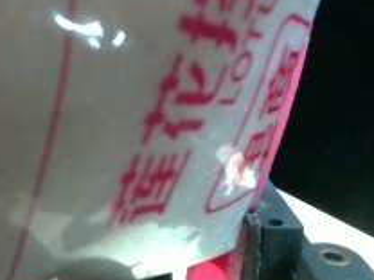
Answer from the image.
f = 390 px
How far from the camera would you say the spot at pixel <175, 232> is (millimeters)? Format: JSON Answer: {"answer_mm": 65}
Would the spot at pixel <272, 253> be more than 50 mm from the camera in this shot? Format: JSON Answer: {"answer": true}
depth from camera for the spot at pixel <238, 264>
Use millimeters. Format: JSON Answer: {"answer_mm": 82}
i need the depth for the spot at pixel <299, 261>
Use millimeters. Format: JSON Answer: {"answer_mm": 74}
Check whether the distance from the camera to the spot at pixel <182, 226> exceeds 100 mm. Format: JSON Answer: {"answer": false}
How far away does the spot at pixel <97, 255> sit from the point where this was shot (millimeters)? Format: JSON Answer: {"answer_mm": 57}
